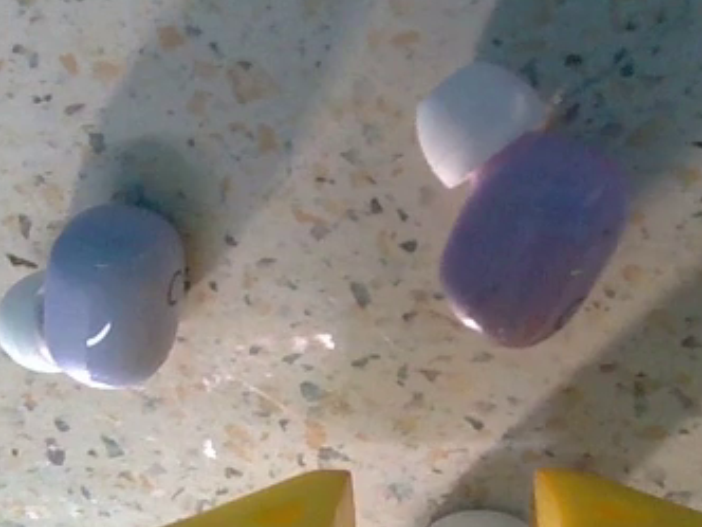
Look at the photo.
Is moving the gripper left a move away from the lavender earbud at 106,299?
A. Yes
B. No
B
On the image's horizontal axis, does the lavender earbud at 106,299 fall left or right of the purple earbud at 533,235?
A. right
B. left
B
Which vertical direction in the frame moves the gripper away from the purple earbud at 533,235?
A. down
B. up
A
